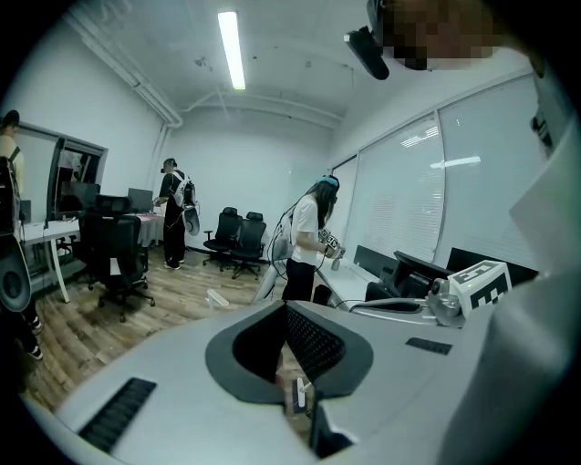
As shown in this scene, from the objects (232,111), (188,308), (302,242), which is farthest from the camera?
(232,111)

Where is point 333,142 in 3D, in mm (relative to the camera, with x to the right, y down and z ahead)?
(993, -2075, 2787)

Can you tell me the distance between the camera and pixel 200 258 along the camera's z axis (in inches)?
100.06

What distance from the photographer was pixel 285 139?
274.3 centimetres

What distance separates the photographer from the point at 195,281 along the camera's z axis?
1753 mm

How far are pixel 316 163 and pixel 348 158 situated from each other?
0.932 m

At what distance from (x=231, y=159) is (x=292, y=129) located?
1541 mm

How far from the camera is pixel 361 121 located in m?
1.800

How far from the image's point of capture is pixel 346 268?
4.724 ft

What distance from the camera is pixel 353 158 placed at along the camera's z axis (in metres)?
2.043

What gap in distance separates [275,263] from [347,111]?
3.280m

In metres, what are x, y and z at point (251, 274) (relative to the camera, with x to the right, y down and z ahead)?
(-0.726, 0.788, 2.434)

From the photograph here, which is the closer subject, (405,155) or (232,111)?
(405,155)

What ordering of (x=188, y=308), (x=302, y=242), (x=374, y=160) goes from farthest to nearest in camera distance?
(x=374, y=160) → (x=188, y=308) → (x=302, y=242)

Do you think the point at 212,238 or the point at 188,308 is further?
the point at 212,238

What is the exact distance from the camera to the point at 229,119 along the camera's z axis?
230.8 centimetres

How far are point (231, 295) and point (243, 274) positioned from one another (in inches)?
27.36

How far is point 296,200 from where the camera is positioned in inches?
115.75

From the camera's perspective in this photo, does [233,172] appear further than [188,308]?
Yes

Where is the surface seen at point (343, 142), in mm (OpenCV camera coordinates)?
(1054, -1785, 2367)

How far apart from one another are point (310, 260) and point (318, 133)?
3.152 metres

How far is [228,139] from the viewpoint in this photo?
8.291 ft

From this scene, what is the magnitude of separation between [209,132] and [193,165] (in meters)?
0.830
